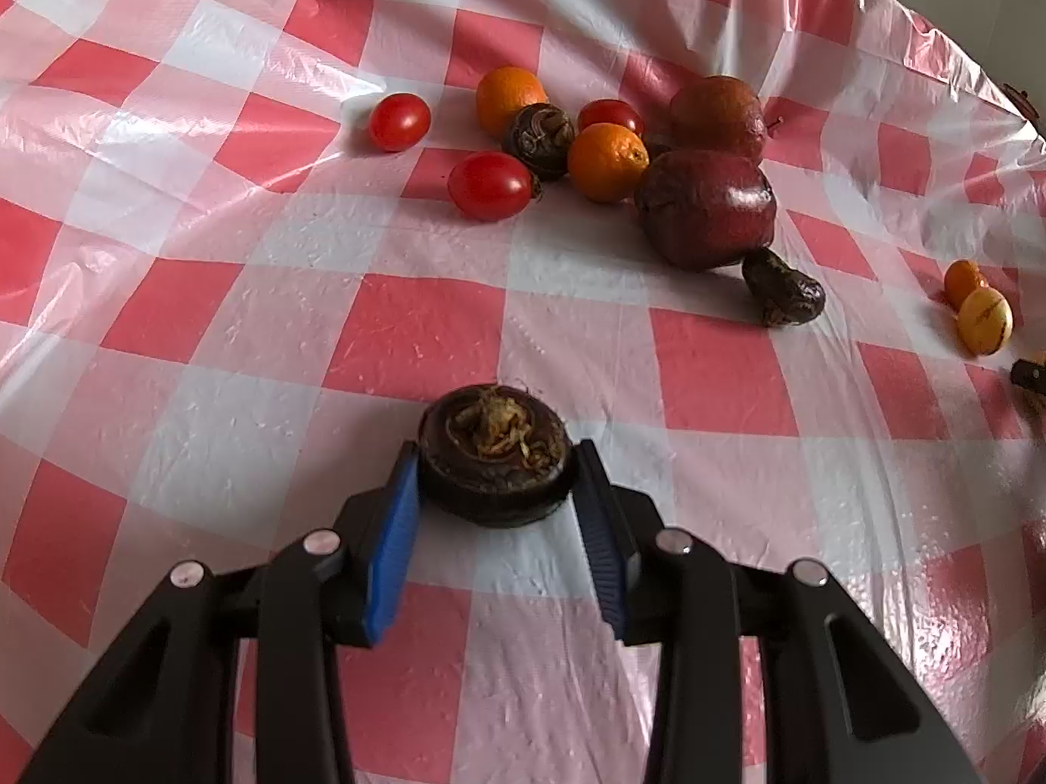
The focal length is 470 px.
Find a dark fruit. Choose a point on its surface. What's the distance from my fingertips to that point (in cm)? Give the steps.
Where the fingertips would meet: pixel (500, 462), depth ≈ 13.1 cm
Dark fruit: pixel (495, 451), depth ≈ 11.0 cm
Forward = object depth − fingertip depth = 11.0 − 13.1 = -2.1 cm
Right of the fingertips ≈ -0.1 cm
Down from the fingertips ≈ -0.8 cm
Distance = √(forward² + right² + down²) = √((-2.1)² + (-0.1)² + (-0.8)²) = 2.2 cm
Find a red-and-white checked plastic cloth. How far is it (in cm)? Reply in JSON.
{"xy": [184, 315], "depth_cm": 15.9}
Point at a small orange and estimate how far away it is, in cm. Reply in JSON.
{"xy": [609, 158], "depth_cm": 20.2}
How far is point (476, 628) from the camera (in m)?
0.10
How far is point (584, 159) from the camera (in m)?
0.21
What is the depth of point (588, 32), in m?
0.24
